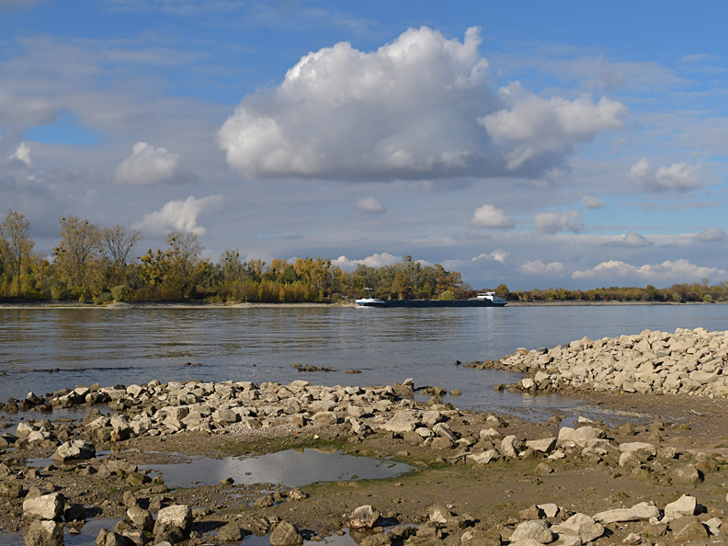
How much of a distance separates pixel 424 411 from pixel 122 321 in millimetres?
60136

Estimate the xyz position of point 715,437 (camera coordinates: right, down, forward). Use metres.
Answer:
(7.38, 3.48, 13.14)

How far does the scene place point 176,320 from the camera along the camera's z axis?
242 ft

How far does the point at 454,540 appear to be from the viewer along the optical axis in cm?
736

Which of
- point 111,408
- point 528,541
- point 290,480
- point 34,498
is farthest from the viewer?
point 111,408

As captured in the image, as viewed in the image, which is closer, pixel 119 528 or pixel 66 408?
pixel 119 528

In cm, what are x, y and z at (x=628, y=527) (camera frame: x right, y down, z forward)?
(319, 307, 751)

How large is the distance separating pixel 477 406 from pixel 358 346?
21.2m

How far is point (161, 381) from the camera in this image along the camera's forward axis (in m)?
22.4

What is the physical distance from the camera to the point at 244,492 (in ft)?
31.2

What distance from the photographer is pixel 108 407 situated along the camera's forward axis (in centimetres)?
1736

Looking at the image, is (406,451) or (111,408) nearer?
(406,451)

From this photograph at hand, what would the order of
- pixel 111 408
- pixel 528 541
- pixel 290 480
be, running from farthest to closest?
1. pixel 111 408
2. pixel 290 480
3. pixel 528 541

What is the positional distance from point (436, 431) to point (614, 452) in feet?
11.4

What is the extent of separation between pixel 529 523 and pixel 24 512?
666 cm

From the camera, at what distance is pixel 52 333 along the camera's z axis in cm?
4670

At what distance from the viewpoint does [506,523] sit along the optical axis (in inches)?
308

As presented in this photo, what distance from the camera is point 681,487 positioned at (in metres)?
9.25

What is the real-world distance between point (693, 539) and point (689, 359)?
50.8 ft

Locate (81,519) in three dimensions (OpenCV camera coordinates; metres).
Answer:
(-3.83, 3.35, 8.28)

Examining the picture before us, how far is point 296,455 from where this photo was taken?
11939 millimetres

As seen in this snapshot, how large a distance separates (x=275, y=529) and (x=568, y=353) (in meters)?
21.1

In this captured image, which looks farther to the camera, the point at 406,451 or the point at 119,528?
the point at 406,451
